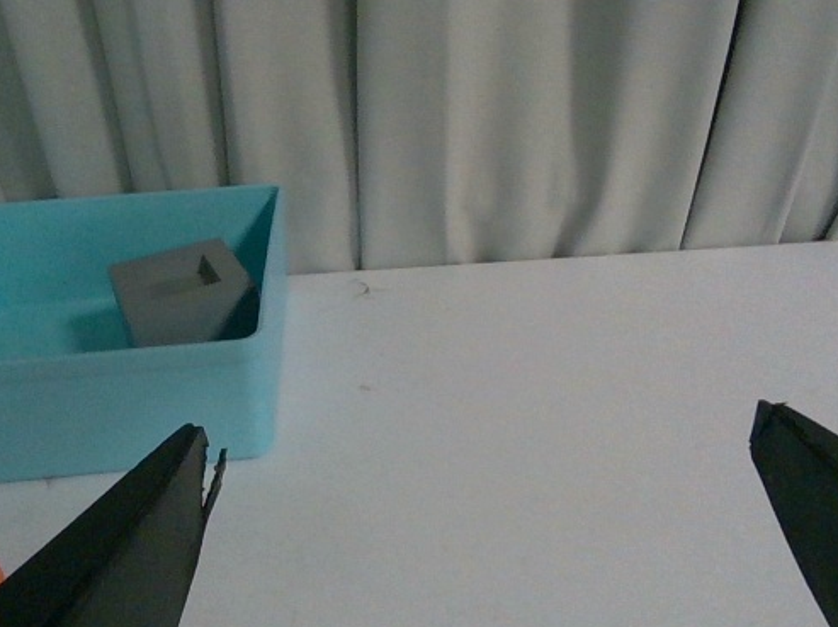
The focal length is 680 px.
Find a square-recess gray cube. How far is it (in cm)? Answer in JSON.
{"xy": [191, 294], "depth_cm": 47.3}
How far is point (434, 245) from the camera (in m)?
0.65
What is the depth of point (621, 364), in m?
0.53
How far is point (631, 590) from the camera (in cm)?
36.2
